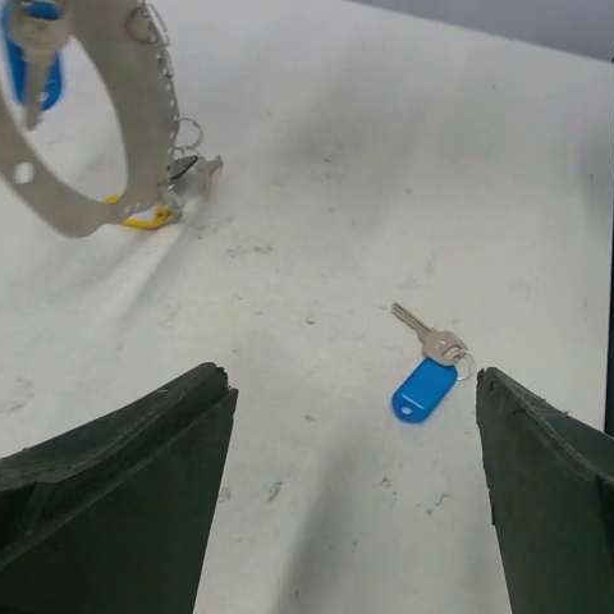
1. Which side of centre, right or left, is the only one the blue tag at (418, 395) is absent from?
left
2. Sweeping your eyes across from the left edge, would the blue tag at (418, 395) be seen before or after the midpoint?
after
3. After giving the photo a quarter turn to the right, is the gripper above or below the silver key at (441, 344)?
above
